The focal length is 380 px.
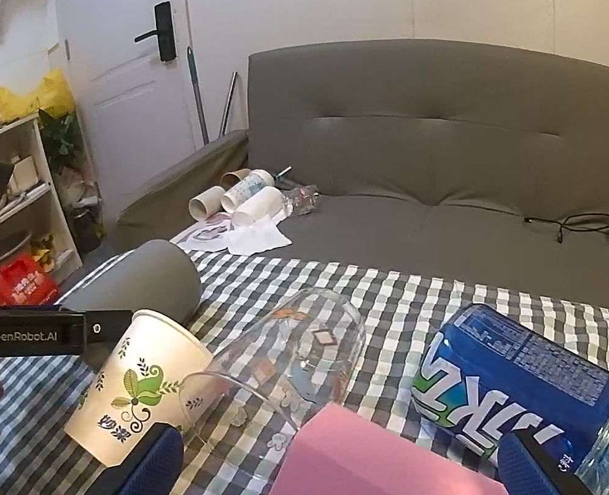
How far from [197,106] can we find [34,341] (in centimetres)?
124.8

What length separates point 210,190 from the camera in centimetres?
106.5

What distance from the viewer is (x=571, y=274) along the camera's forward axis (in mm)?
625

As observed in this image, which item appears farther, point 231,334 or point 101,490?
point 231,334

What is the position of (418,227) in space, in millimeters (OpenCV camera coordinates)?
(262, -51, 856)

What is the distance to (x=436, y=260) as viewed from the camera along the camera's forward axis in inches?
28.41

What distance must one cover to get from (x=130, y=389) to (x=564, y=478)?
181 millimetres

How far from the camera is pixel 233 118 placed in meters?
1.322

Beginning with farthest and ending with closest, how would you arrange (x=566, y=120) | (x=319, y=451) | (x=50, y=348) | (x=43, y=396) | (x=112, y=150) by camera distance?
(x=112, y=150) → (x=566, y=120) → (x=43, y=396) → (x=50, y=348) → (x=319, y=451)

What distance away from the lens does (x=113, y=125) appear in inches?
64.20

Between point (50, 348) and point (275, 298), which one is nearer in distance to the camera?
point (50, 348)

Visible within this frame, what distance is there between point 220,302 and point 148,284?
78 mm

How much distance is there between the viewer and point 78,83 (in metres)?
1.618

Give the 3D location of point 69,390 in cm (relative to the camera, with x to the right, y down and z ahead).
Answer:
(-18.9, 10.1, 24.2)

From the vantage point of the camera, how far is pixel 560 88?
738 mm

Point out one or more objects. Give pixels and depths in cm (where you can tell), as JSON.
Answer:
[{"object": "white paper cup", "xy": [140, 385], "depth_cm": 16.7}, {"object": "grey sofa", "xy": [441, 164], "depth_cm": 94.5}, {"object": "clear glass cup", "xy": [282, 367]}, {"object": "blue-labelled water bottle", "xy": [533, 392]}]

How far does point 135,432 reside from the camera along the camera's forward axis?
154 millimetres

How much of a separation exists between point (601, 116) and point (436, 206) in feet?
1.728
